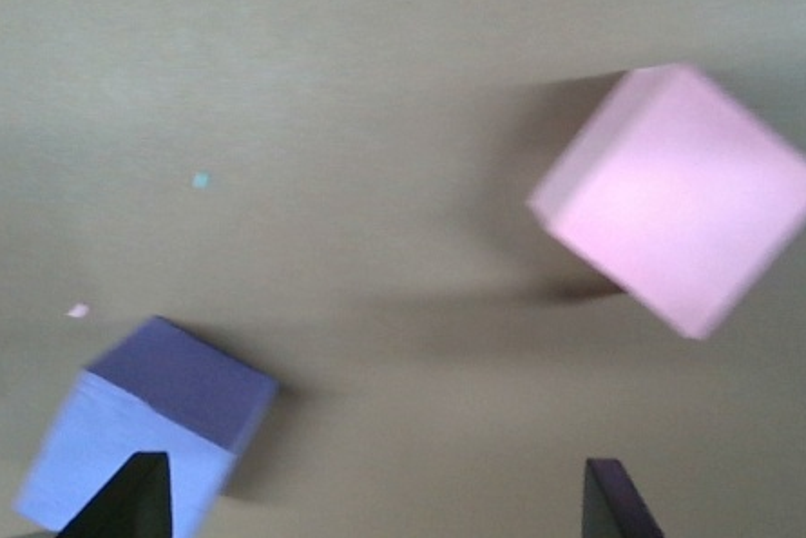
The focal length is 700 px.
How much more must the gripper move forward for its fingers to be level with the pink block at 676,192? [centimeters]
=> 5.6
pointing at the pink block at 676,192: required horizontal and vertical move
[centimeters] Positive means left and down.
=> (-8.8, -6.9)
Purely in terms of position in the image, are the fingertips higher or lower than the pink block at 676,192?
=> lower
